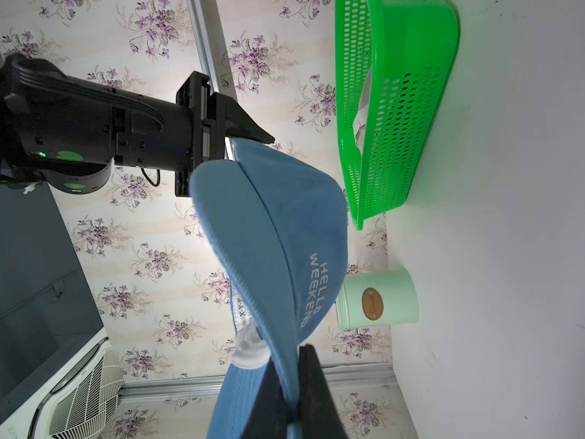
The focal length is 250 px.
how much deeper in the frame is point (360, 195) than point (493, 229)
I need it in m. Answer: It's 0.151 m deeper.
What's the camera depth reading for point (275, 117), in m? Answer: 0.625 m.
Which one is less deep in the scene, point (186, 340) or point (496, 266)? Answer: Point (496, 266) is closer to the camera.
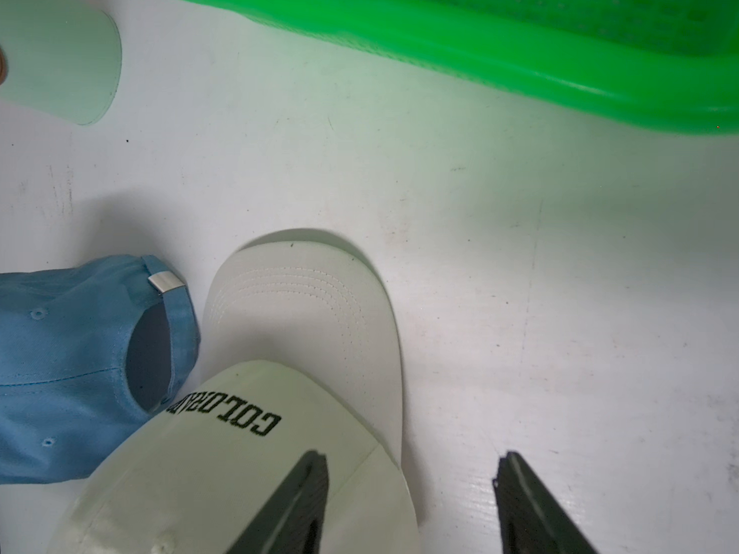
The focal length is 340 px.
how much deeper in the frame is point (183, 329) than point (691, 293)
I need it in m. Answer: It's 0.147 m deeper.
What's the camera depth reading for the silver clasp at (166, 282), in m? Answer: 0.295 m.
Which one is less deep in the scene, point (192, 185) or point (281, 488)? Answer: Point (281, 488) is closer to the camera.
